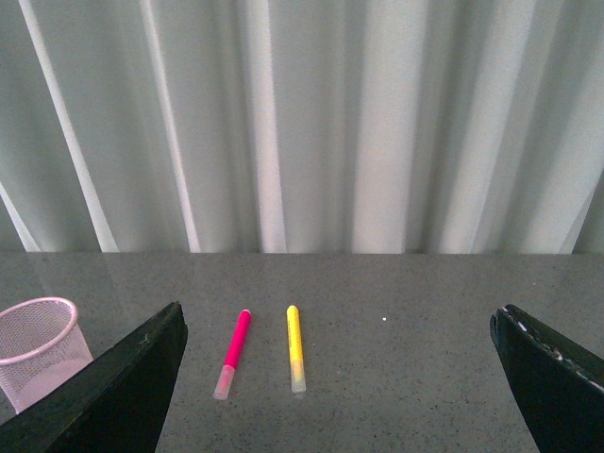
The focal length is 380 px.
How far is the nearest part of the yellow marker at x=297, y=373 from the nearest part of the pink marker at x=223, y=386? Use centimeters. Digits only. 5
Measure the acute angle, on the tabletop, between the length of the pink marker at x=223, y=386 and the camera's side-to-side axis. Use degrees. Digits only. 84
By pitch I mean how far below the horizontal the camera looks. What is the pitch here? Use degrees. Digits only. 28
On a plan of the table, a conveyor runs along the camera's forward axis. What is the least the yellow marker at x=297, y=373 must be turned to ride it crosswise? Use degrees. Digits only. 86
